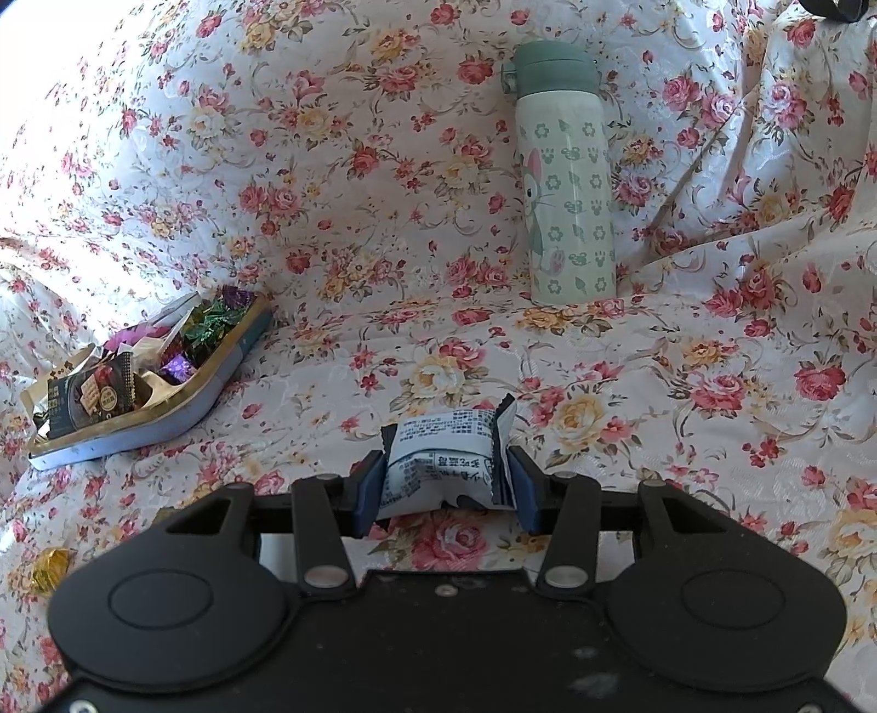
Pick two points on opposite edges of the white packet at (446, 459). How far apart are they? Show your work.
Physical size ≈ 3.1 cm
Opposite edges: (443, 413), (450, 504)
Size in the image = √((450 − 443)² + (504 − 413)²) = 91 px
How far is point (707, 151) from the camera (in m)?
0.207
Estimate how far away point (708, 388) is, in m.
0.166
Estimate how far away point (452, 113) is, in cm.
27.8
